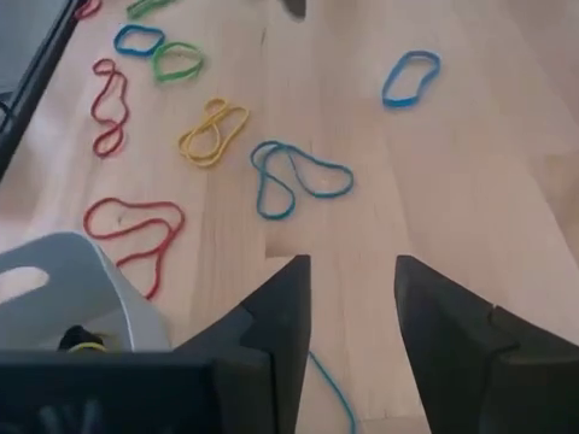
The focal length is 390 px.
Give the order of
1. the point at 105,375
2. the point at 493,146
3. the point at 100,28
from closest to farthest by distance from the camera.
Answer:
the point at 105,375 < the point at 493,146 < the point at 100,28

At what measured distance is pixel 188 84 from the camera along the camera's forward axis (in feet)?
1.240

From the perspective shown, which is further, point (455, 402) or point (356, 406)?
point (356, 406)

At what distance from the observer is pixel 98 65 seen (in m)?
0.422

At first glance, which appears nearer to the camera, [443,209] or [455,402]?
[455,402]

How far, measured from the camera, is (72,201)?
0.319 m

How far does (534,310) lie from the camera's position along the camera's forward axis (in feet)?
0.688

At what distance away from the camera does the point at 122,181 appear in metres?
0.321

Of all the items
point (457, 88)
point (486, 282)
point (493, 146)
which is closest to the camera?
point (486, 282)

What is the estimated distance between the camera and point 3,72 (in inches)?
17.40

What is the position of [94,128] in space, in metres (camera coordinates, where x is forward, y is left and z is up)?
(0.366, 0.176, 0.081)

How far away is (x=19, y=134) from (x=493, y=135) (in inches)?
16.43

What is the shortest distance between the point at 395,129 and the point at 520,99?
104mm

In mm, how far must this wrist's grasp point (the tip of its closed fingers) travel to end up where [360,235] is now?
151

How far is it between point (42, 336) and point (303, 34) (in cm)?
33.8

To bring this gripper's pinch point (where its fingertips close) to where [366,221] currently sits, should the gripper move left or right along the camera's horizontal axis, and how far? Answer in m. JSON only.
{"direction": "right", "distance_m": 0.034}

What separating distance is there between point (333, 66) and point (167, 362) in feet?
1.179

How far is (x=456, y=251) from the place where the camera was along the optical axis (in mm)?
238

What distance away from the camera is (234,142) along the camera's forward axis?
0.324 meters

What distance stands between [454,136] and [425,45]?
118 millimetres

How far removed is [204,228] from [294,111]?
0.420 feet

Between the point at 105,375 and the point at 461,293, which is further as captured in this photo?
the point at 461,293

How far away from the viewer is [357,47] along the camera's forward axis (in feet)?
1.206

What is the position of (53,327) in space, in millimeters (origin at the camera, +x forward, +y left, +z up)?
(240, 139, -65)

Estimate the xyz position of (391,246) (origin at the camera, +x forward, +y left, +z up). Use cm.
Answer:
(24.8, -6.6, -1.9)

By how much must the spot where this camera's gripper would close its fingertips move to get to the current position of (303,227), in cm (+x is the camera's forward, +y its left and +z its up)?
(15.9, 0.8, 1.1)

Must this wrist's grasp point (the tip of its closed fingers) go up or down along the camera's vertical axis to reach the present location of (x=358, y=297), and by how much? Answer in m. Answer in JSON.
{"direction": "down", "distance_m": 0.030}
